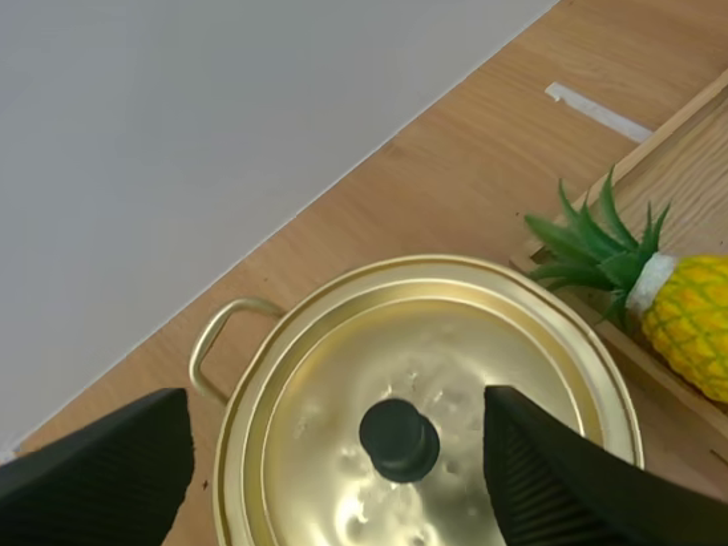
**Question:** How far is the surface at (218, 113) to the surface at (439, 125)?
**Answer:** Roughly 162 mm.

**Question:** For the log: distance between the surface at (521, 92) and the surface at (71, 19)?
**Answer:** Roughly 280 mm.

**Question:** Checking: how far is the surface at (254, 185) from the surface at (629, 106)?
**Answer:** Roughly 253 mm.

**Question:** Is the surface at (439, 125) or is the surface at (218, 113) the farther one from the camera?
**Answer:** The surface at (439, 125).

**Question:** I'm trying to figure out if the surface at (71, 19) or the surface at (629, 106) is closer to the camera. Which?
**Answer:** The surface at (71, 19).

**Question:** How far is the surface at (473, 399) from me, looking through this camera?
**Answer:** Roughly 202 mm.

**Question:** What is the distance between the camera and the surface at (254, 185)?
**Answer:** Roughly 340 mm.

